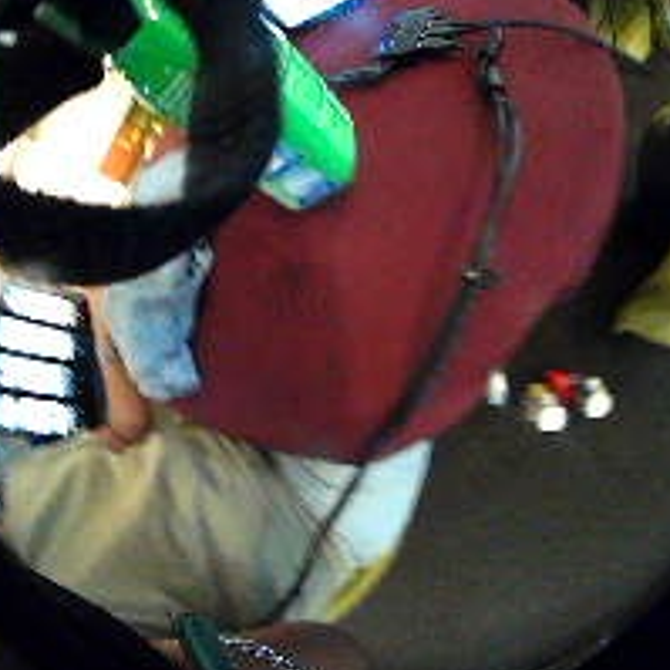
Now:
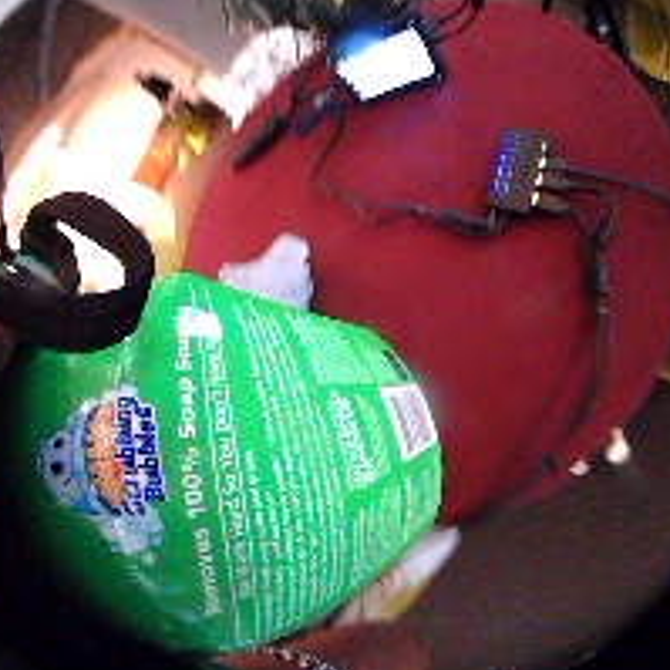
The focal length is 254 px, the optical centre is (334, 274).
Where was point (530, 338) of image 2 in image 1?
[422, 152]
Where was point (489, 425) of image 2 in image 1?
[380, 264]
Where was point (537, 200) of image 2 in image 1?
[422, 44]
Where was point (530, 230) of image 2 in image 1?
[419, 69]
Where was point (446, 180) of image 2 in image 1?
[345, 61]
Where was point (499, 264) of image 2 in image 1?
[386, 100]
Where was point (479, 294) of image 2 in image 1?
[364, 129]
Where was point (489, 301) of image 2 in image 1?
[374, 131]
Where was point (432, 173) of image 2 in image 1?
[334, 60]
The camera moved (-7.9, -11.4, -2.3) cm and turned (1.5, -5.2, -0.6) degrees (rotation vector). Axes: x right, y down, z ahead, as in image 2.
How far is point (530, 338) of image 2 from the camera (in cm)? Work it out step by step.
Same point in image 1: (422, 152)
Lens distortion: too large to triangulate
Depth by eye ≈ 15.4 cm
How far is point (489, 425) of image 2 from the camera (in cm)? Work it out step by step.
Same point in image 1: (380, 264)
Lens distortion: too large to triangulate
Depth by eye ≈ 15.2 cm
